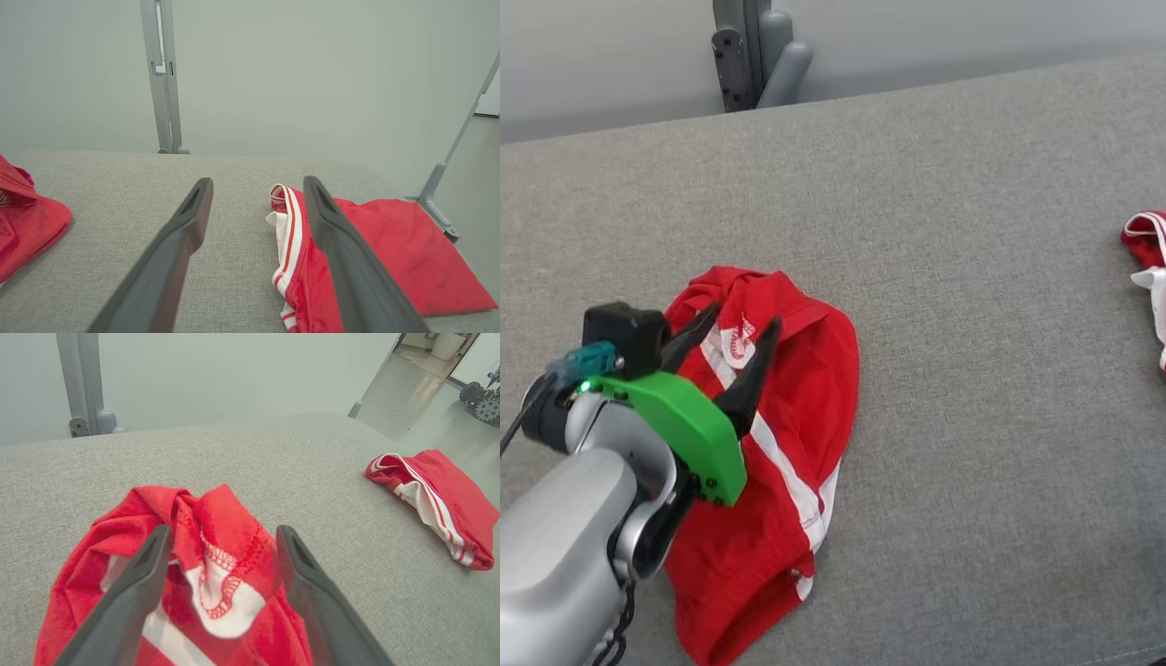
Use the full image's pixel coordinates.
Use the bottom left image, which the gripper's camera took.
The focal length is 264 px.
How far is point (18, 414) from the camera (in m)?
0.491
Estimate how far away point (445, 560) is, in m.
0.284
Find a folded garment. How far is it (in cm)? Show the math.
Position in the image: (437, 500)
Edges: (393, 453), (492, 548)
Size in the image = √((492 − 393)² + (548 − 453)²) = 137 px
Actual size ≈ 15.1 cm
Distance = focal length × actual size ÷ size in the image = 264 × 15.1 ÷ 137 = 29.1 cm
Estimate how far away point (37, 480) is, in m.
0.238
